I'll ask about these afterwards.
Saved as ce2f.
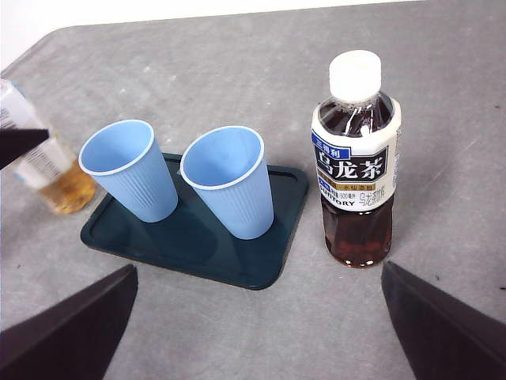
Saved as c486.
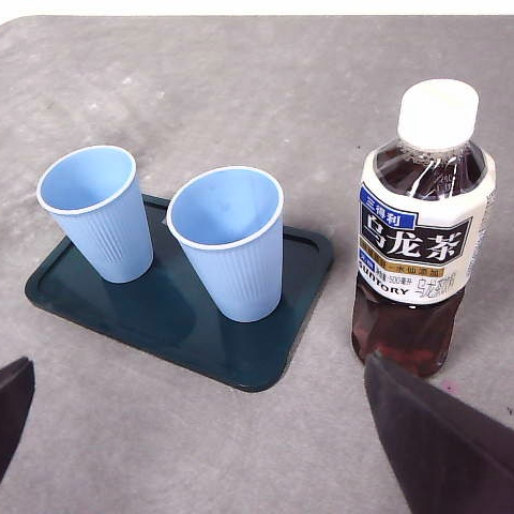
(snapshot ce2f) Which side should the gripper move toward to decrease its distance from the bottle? right
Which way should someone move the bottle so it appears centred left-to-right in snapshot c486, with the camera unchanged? left
